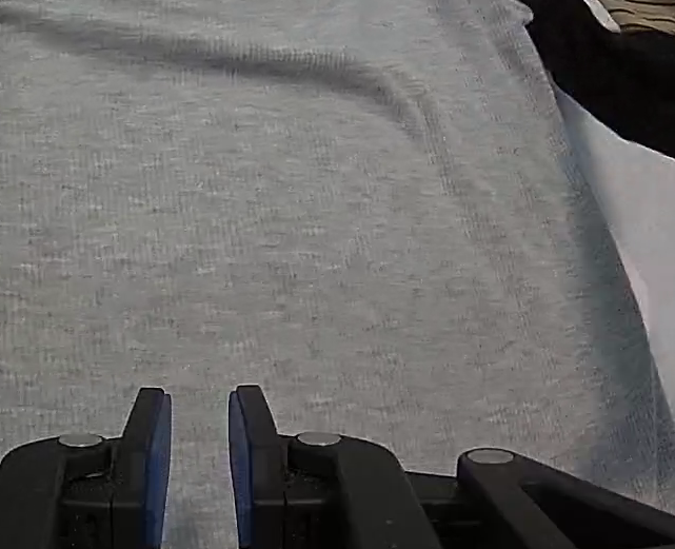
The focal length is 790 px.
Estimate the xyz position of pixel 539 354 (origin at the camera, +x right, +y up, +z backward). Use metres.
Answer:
(0.083, -0.033, -0.313)

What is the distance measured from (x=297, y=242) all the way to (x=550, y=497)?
0.189 m

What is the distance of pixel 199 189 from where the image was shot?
26.5 centimetres

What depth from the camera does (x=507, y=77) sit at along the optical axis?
379 mm

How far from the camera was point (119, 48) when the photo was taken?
0.900 ft

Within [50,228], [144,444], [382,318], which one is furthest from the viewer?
[382,318]

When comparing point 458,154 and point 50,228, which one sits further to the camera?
point 458,154

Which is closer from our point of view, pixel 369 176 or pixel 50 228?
pixel 50 228

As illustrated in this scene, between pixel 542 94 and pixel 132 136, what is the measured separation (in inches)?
8.62

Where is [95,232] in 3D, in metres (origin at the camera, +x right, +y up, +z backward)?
(-0.075, 0.013, -0.238)

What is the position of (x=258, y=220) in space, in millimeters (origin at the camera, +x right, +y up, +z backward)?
(-27, 18, -270)

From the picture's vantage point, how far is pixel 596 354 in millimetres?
324

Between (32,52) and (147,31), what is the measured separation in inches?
1.80

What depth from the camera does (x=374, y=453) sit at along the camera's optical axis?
10.6cm

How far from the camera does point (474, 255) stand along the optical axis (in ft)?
1.041

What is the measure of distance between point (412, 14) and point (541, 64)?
0.074m

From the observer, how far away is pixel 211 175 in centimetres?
27.0

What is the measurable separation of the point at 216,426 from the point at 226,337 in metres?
0.029

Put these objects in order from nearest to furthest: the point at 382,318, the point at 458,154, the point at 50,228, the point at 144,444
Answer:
the point at 144,444 < the point at 50,228 < the point at 382,318 < the point at 458,154

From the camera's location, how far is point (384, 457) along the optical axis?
10.4 centimetres

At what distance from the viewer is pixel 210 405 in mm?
232

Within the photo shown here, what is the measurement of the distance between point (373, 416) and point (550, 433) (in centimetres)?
8.1
